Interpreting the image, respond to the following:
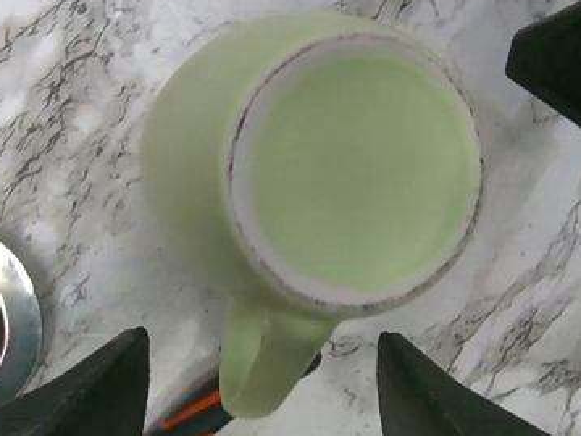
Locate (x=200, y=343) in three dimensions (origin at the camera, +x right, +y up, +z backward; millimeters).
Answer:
(-33, -45, -227)

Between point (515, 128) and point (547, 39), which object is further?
point (515, 128)

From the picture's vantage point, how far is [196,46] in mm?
216

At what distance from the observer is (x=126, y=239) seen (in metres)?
0.217

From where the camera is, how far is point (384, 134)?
4.86 inches

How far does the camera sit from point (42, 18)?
203 millimetres

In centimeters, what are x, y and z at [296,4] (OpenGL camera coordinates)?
(0.2, 7.3, -22.3)

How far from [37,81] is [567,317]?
0.225 meters

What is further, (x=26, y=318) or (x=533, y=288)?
(x=533, y=288)

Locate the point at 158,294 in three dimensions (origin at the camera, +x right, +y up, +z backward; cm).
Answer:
(-4.6, -2.7, -22.1)

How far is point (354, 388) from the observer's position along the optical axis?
0.245 meters

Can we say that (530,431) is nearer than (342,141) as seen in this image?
Yes

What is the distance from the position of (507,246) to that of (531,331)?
0.040 m

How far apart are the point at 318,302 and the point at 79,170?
117 millimetres

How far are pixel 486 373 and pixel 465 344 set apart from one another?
0.017 meters

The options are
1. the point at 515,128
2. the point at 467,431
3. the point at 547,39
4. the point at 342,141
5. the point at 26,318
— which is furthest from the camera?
the point at 515,128

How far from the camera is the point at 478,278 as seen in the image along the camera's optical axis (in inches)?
9.97

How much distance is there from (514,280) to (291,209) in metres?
0.167

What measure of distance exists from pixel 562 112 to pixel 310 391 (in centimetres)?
13.8

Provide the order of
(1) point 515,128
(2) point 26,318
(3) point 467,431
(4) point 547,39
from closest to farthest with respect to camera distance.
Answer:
(3) point 467,431 → (4) point 547,39 → (2) point 26,318 → (1) point 515,128

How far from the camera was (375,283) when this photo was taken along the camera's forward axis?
0.129m

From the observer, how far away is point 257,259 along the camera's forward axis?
11.9cm

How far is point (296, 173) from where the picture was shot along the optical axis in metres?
0.120
